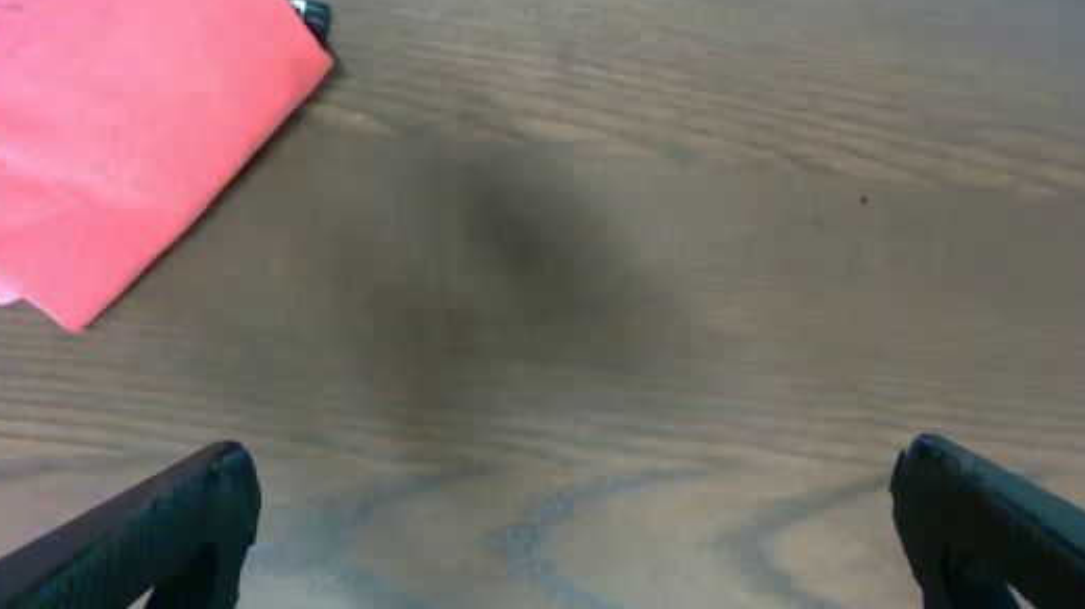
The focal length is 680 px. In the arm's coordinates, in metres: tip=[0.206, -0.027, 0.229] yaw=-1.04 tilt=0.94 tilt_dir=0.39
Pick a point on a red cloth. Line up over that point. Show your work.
Red cloth: at (117, 59)
Going straight down, the gripper lands at: (476, 543)
Error right in the image: about -0.186 m
Error up in the image: about 0.201 m
Image right, in the arm's axes = (cos(yaw), sin(yaw)) = (cos(-1.04), sin(-1.04)) = (0.506, -0.862)
Image up, in the arm's axes = (-sin(yaw), cos(yaw)) = (0.862, 0.506)
Move = error right * image right + error up * image up = -0.186 * (0.506, -0.862) + 0.201 * (0.862, 0.506) = (0.079, 0.262) m
Target = tip + move = (0.206, -0.027) + (0.079, 0.262) = (0.285, 0.235) m
Length of the move = sqrt(0.079^2 + 0.262^2) = 0.274 m
Lined up already (within 0.02 m)? 0.274 >= 0.02, so no
